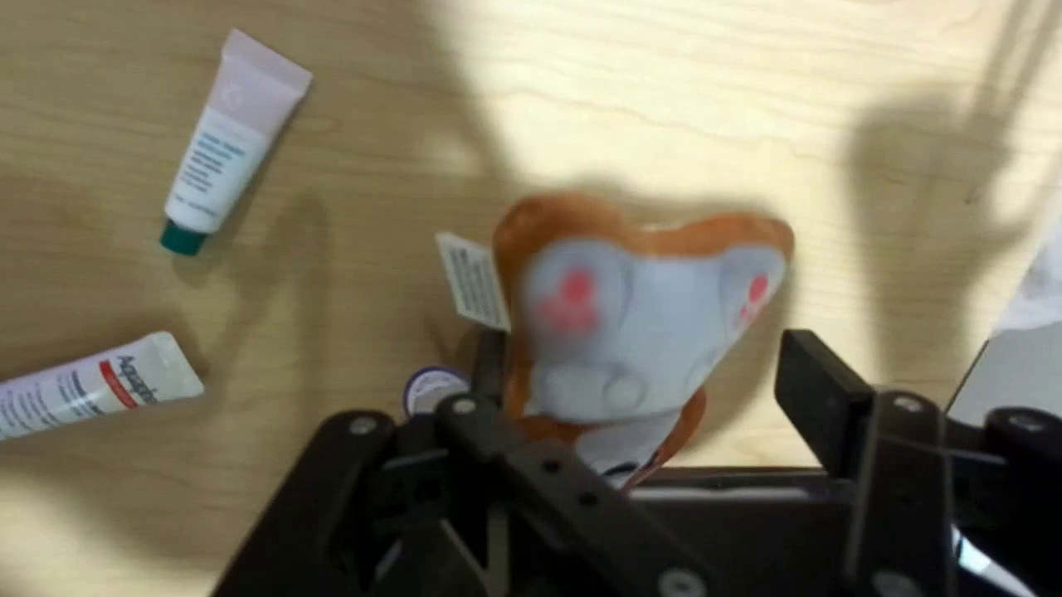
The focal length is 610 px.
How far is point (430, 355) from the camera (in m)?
0.243
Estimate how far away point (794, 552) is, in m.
0.085
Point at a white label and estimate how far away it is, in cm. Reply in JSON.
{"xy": [473, 279], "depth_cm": 22.6}
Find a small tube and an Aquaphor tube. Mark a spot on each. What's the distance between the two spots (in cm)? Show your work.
Small tube: at (225, 149), depth ≈ 18.6 cm
Aquaphor tube: at (100, 385), depth ≈ 20.3 cm
Offset across the image ≈ 8.9 cm
Depth offset = 20.3 − 18.6 = 1.7 cm
Straight-line distance = √(offset across the image² + depth offset²) = √(8.9² + 1.7²) = 9.1 cm
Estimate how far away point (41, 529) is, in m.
0.236
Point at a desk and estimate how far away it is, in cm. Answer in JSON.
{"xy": [630, 99], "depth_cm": 21.8}
